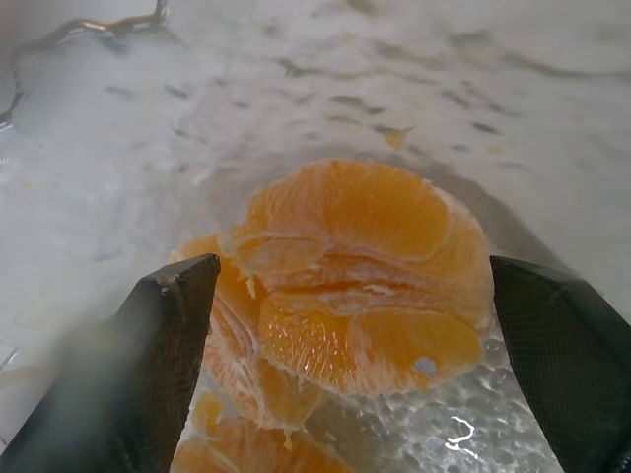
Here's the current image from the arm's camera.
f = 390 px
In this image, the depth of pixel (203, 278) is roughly 9.2 cm.
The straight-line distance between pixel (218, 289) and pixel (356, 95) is 6.4 cm.
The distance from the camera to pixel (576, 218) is 8.5 cm.
